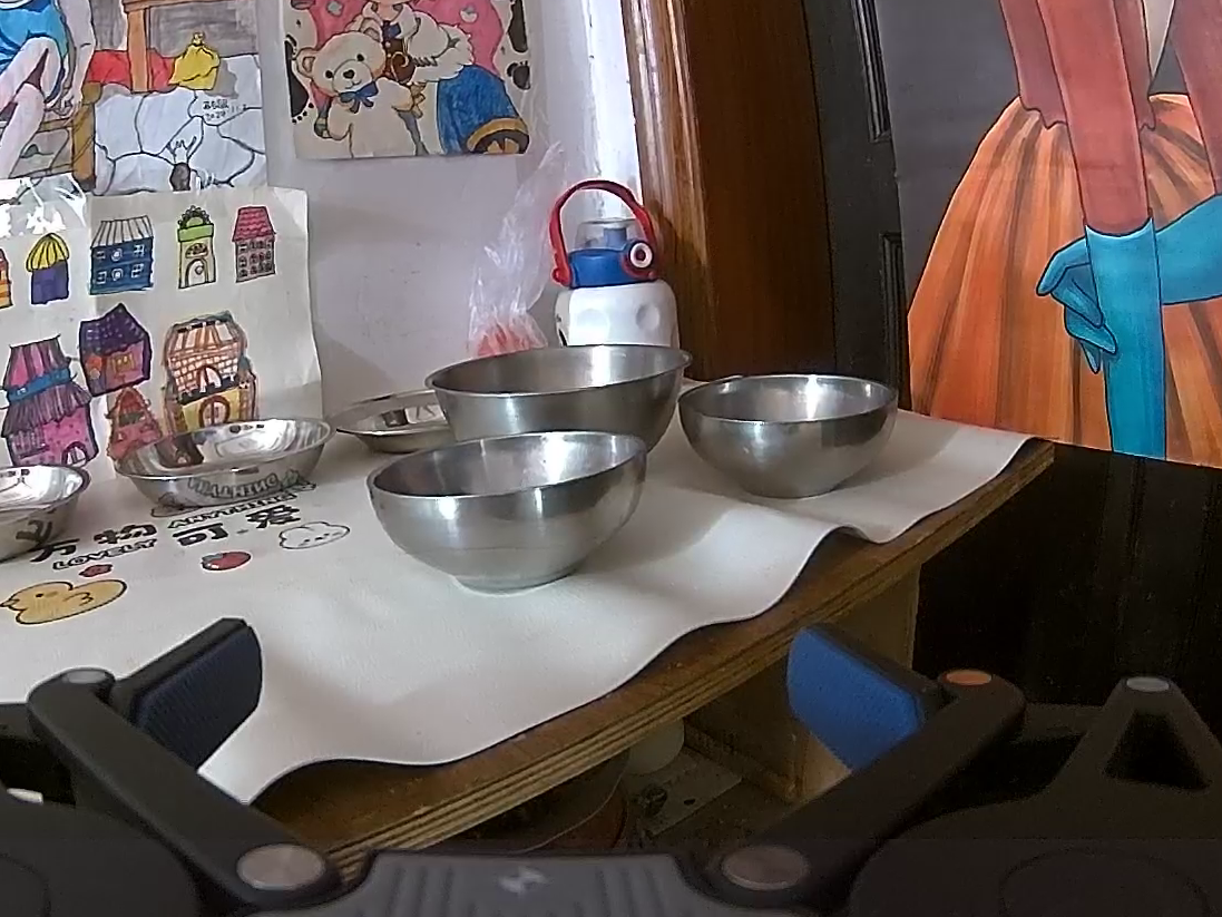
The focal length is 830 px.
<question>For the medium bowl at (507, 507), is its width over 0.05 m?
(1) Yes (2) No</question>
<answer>1</answer>
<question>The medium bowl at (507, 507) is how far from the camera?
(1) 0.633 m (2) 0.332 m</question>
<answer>2</answer>
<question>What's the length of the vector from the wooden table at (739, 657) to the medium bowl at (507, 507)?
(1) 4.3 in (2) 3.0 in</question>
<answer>1</answer>
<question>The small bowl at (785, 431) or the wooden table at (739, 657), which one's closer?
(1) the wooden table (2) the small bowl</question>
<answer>1</answer>
